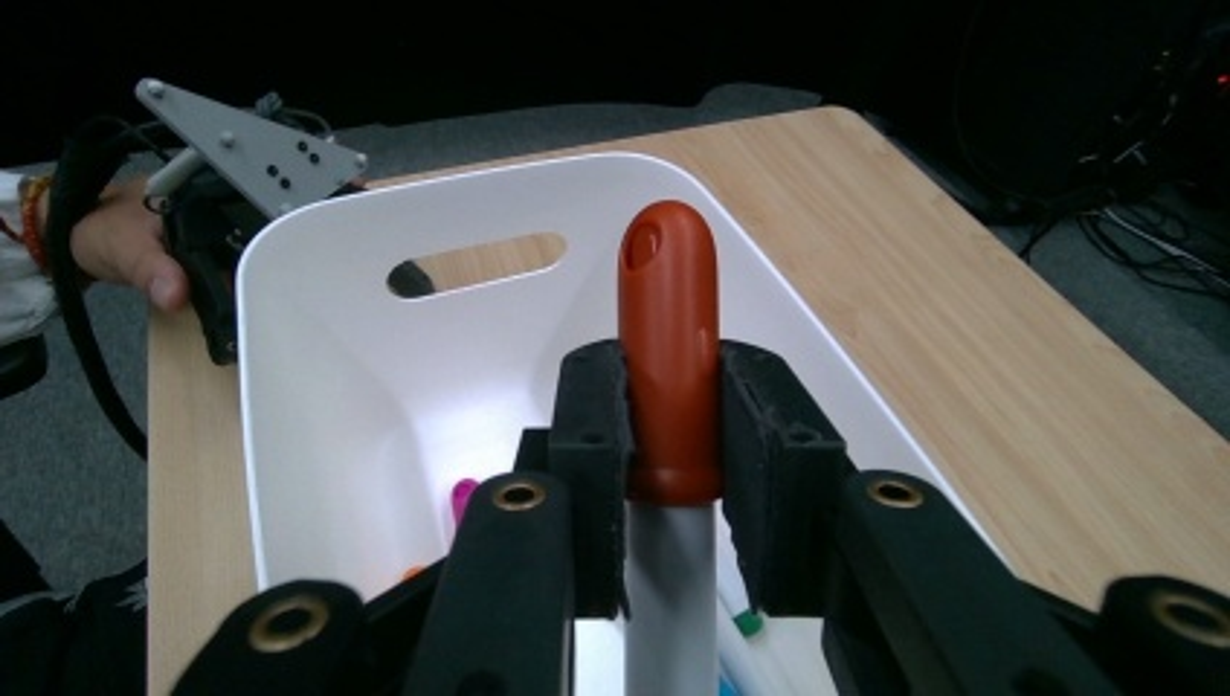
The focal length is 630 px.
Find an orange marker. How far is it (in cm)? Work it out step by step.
Pixel: (668, 256)
Edges: (625, 354), (718, 353)
Size in the image = √((718 - 625)² + (354 - 353)²) = 93 px
Real size ≈ 1.5 cm
Distance from the camera = focal length × real size / size in the image = 630 × 1.5 / 93 = 10.2 cm
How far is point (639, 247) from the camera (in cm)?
11.5
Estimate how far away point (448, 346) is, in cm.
31.6
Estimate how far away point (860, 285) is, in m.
0.456
